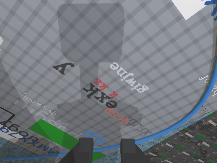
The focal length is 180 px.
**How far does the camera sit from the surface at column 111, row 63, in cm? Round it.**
Its depth is about 17 centimetres.

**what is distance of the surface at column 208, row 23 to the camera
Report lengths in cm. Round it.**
Estimated at 14 centimetres.

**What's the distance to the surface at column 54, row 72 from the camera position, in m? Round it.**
Estimated at 0.18 metres.

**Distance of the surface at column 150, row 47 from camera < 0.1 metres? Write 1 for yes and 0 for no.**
0

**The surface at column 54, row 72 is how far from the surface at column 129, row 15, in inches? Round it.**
I'd say 4 inches.

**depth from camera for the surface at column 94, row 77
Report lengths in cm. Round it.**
Close to 18 centimetres.

